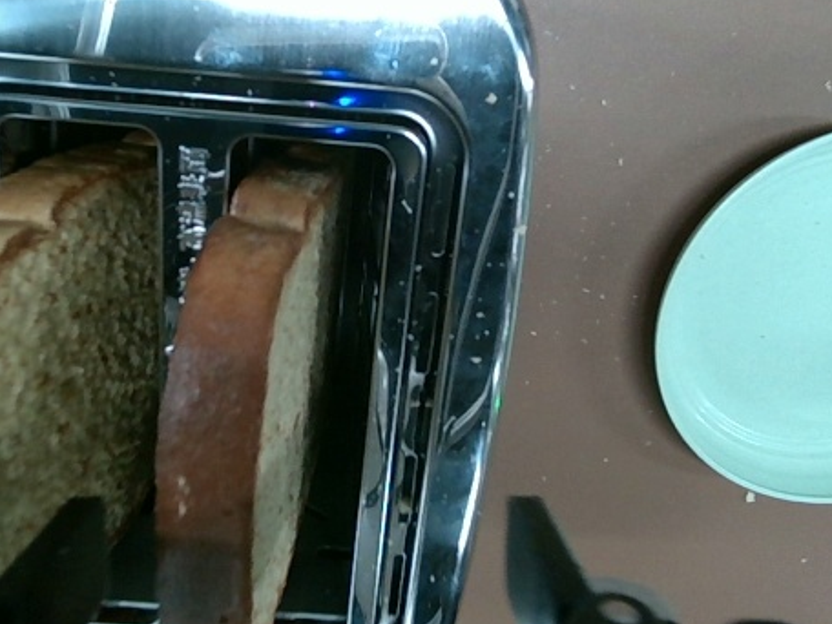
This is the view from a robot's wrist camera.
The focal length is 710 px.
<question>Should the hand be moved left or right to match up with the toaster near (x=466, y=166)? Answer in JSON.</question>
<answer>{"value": "right"}</answer>
